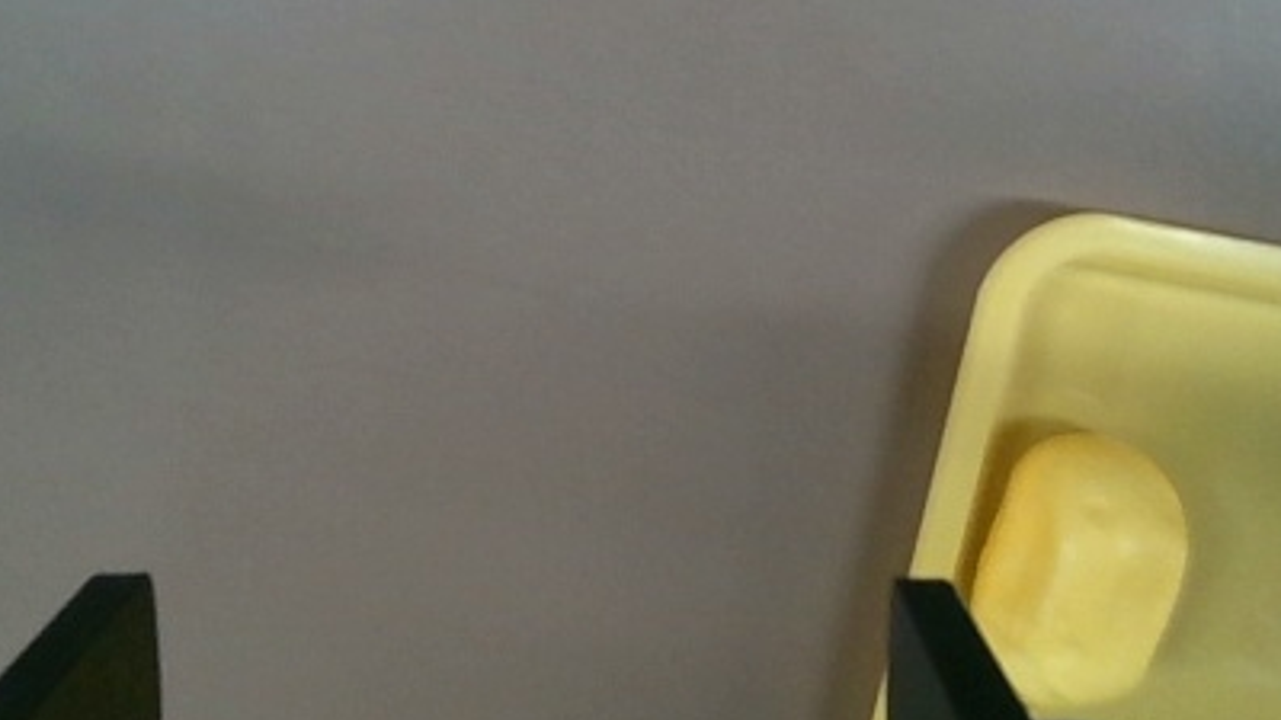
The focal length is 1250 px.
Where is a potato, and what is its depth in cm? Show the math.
Location: (1074, 561)
Opposite edges: (984, 536), (1172, 609)
Size in the image = √((1172 - 984)² + (609 - 536)²) = 202 px
Physical size ≈ 6.5 cm
Distance = focal length · physical size / size in the image = 1250 · 6.5 / 202 = 40.2 cm
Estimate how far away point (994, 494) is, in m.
0.429
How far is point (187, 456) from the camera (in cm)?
46.2
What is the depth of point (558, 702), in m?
0.464
